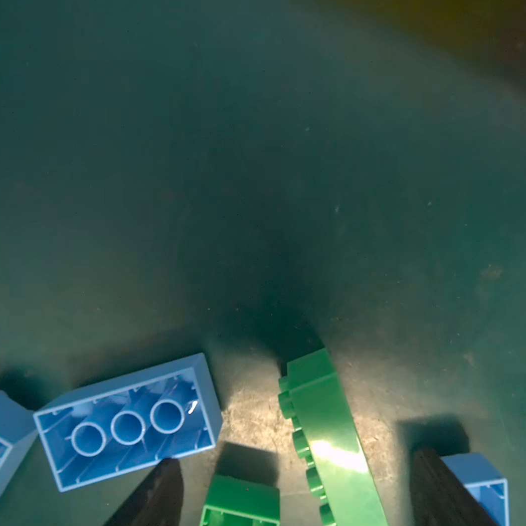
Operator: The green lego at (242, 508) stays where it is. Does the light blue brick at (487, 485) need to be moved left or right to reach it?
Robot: left
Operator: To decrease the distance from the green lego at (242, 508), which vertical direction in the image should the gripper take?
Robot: down
